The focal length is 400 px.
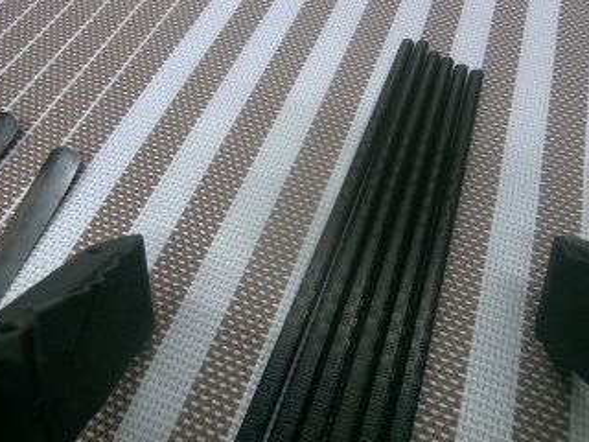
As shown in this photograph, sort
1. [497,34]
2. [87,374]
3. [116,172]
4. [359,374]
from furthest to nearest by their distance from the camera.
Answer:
[497,34]
[116,172]
[359,374]
[87,374]

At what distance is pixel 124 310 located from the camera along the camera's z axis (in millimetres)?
71

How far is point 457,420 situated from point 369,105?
0.298ft

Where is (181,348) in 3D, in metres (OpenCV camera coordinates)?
(-0.026, 0.030, 0.094)

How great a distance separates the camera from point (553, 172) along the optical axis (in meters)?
0.114

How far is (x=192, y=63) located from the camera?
13.7 centimetres

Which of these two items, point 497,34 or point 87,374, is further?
point 497,34

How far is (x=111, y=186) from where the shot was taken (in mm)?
115

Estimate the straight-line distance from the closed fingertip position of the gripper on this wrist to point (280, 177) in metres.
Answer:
0.025

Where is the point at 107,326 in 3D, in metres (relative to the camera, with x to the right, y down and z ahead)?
(-0.031, 0.018, 0.067)

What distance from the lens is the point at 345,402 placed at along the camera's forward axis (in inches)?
3.38

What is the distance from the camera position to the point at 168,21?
0.147 m

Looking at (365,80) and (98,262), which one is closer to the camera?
(98,262)

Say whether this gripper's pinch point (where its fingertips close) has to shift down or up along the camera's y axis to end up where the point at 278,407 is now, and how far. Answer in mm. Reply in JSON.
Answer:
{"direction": "down", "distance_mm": 34}

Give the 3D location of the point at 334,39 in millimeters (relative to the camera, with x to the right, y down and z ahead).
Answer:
(14, -64, 141)

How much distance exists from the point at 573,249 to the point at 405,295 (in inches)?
1.45

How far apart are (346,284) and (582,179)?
0.077m

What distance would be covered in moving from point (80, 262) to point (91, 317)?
11mm

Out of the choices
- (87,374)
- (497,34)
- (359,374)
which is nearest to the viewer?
(87,374)

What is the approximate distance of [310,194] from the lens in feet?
0.368

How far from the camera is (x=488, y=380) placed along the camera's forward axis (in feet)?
0.292

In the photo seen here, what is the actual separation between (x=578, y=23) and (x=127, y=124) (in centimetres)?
16.2

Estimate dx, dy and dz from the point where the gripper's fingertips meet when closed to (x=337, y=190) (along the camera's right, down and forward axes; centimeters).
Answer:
(0.0, -1.5, 0.0)

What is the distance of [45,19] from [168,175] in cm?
9.0

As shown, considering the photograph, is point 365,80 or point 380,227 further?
point 365,80

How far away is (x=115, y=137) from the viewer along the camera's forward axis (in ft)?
0.405

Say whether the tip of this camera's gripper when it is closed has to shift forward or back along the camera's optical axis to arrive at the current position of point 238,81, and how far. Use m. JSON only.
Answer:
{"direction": "forward", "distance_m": 0.020}
